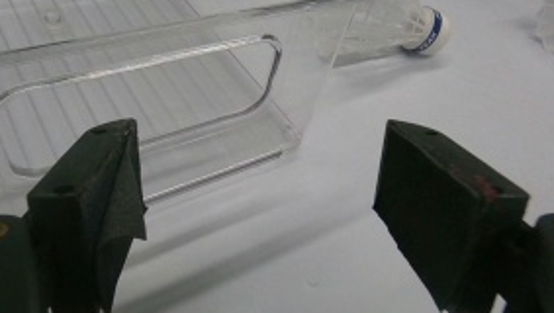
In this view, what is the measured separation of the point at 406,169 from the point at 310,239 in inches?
2.98

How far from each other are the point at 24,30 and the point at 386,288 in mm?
210

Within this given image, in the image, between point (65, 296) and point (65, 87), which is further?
point (65, 87)

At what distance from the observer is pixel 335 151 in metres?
0.203

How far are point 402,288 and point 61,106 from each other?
0.528 ft

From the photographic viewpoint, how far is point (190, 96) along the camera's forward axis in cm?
20.4

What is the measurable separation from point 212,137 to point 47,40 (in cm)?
10.2

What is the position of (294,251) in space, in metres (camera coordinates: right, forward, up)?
(0.006, 0.162, -0.037)

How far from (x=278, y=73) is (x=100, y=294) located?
9.8 cm

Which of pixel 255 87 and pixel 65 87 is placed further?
pixel 255 87

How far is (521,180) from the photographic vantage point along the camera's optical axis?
219 mm

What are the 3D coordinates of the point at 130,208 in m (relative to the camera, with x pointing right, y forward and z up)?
(-0.033, 0.093, -0.012)

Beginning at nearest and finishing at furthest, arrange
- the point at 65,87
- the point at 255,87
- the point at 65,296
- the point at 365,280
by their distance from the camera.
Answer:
1. the point at 65,296
2. the point at 365,280
3. the point at 65,87
4. the point at 255,87

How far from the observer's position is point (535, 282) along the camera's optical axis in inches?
2.76

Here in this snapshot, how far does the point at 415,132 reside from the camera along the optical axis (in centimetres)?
10.4

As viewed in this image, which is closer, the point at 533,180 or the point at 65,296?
the point at 65,296

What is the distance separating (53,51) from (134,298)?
8.3 cm

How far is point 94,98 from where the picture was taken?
0.188 m

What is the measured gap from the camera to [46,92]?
0.600 ft

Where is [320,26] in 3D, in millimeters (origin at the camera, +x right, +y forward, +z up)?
(13, 139, 41)

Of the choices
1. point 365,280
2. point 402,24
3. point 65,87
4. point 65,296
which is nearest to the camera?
point 65,296

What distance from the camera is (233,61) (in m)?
0.230

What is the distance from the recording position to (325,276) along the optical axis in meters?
0.158
